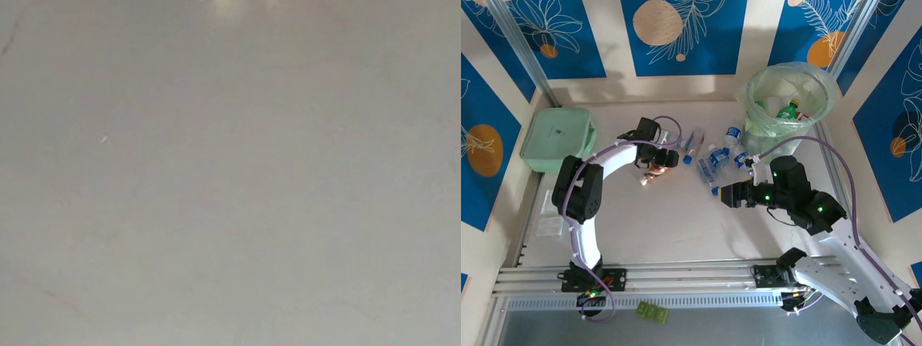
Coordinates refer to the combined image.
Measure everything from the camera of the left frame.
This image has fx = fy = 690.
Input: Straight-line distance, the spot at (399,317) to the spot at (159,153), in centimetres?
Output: 18.7 cm.
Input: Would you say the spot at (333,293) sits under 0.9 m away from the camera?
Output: Yes.
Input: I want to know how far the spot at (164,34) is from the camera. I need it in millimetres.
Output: 484 mm.
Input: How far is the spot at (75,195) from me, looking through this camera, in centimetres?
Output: 47.6 cm.
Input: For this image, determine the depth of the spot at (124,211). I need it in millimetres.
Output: 449 mm.
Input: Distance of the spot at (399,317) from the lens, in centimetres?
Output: 34.3 cm.
